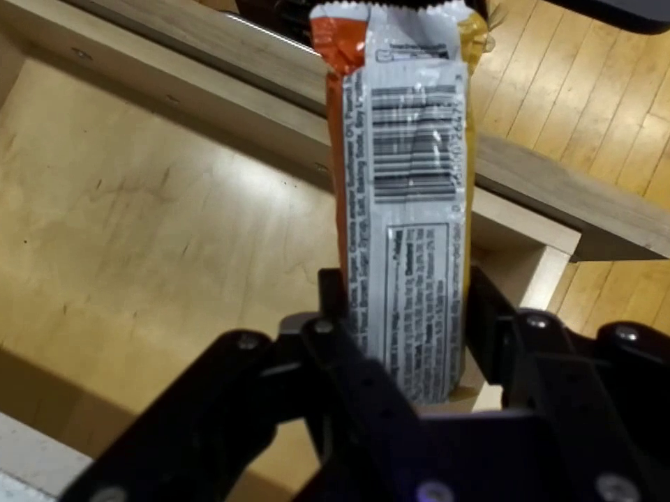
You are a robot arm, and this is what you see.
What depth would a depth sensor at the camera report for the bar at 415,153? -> around 14.0 centimeters
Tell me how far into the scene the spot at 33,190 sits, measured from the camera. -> around 33.7 centimeters
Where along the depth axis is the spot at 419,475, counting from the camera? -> around 7.3 centimeters
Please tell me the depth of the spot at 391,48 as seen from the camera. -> around 13.7 centimeters
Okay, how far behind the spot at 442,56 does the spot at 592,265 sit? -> around 90.3 centimeters
